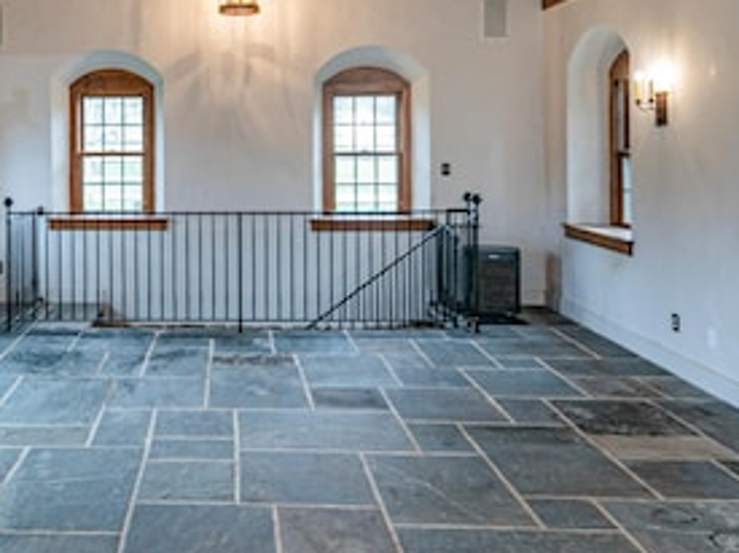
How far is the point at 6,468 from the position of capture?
3.66 m

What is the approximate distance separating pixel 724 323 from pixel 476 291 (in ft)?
7.22

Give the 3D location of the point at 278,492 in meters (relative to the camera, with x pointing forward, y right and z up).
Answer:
(3.71, -0.44, -0.97)

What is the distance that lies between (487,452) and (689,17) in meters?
3.21

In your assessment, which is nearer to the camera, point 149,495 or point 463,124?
point 149,495

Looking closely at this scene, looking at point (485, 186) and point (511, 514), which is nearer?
point (511, 514)

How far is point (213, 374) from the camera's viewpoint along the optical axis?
540cm

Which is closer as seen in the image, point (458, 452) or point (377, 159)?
point (458, 452)

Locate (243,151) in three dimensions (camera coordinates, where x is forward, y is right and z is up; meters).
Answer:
(7.39, -1.22, 1.21)

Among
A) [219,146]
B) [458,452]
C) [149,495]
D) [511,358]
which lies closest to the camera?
[149,495]

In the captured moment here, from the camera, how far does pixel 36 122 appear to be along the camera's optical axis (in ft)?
22.9

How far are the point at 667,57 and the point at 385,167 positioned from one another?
9.64ft

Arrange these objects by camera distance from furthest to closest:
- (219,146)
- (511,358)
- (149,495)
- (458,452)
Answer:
(219,146) > (511,358) > (458,452) > (149,495)

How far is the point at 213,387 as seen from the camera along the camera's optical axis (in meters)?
5.11

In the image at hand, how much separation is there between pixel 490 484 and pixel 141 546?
1678 mm

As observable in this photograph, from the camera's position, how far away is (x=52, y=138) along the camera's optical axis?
7048 millimetres

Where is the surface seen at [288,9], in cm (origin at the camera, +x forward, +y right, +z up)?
(723, -76, 255)

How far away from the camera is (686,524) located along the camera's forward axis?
3.77m

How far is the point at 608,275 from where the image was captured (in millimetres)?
6960

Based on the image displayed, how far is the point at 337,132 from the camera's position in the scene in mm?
7947

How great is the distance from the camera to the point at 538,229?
26.1 ft

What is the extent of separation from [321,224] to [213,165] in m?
1.19

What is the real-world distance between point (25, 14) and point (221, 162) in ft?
7.86
